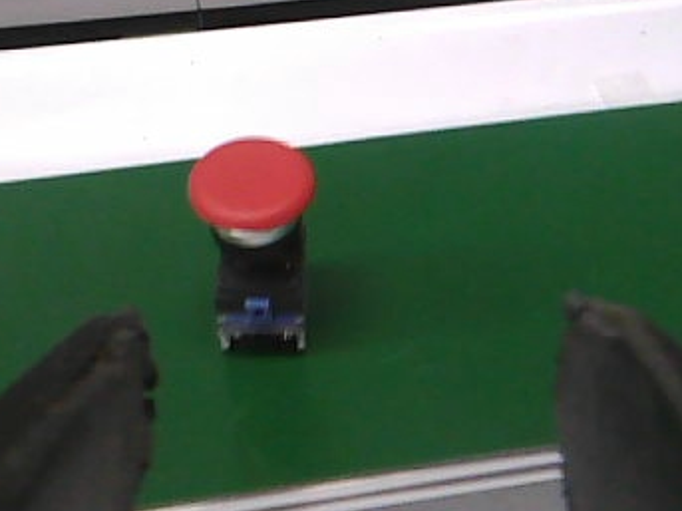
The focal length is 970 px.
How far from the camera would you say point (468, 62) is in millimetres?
536

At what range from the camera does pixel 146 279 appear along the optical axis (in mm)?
366

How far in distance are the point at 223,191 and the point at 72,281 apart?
0.331ft

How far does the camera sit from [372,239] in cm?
37.6

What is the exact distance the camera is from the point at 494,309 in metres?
0.355

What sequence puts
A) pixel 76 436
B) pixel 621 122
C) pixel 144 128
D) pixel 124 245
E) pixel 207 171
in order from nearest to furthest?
pixel 76 436
pixel 207 171
pixel 124 245
pixel 621 122
pixel 144 128

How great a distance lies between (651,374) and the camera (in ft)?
0.314

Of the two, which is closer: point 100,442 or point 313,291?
point 100,442

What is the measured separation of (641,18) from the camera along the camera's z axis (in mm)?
555

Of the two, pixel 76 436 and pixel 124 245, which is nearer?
pixel 76 436

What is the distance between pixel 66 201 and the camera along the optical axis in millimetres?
389

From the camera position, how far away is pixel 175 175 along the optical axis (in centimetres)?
39.6

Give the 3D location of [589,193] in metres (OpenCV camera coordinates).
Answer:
(0.099, -0.025, 0.388)

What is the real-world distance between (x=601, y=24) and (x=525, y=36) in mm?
46

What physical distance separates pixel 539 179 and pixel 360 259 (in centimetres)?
8.3

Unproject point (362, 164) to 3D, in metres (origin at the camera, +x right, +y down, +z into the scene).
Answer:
(0.009, -0.038, 0.400)

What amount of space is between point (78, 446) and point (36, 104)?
45.7 cm

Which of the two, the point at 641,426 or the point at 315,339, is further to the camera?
the point at 315,339

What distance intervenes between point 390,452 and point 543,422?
52 mm

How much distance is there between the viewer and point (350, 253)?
37.2 centimetres

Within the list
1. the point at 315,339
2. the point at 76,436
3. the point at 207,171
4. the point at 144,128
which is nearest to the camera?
the point at 76,436

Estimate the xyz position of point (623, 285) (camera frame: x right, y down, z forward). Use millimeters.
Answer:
(104, 11, 361)

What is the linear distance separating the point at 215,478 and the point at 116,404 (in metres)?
0.222
